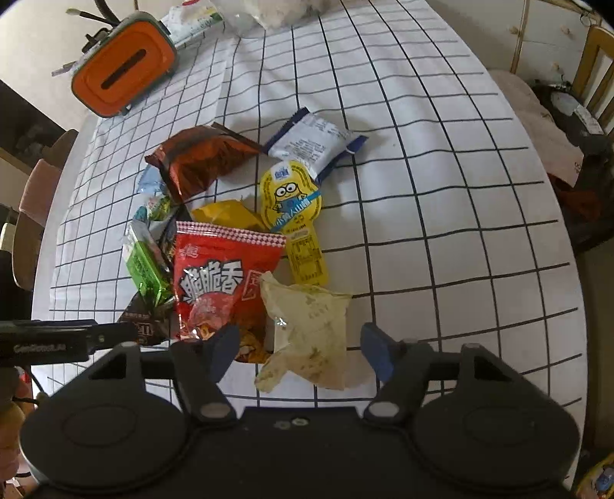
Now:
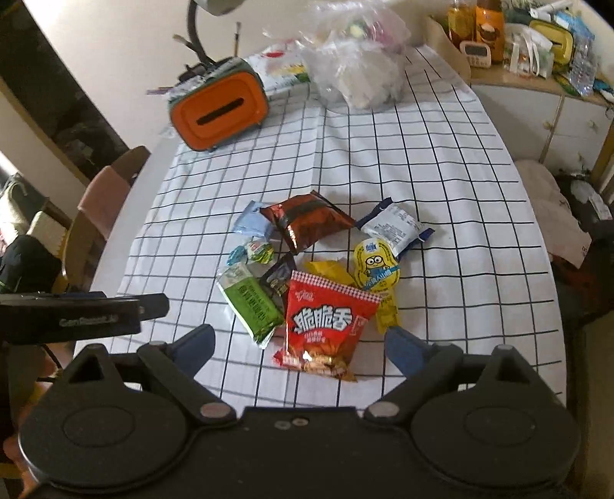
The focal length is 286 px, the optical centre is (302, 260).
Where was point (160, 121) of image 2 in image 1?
hidden
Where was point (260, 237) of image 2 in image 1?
[159, 191]
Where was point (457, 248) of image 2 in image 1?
[406, 157]
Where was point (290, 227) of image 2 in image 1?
[171, 169]
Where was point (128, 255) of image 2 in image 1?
[56, 244]
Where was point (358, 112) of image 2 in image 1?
[275, 32]
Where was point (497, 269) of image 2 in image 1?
[469, 180]
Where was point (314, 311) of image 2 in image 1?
[200, 271]
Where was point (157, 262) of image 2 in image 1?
[77, 246]
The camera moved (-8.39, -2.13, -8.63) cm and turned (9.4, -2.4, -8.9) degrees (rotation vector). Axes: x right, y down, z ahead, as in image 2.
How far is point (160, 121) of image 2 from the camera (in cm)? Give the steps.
Match in image 1: hidden, so can't triangulate
Depth ≈ 94.7 cm
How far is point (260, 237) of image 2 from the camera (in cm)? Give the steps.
Match in image 1: (159, 191)
Lens distortion: too large to triangulate
Depth ≈ 39.8 cm
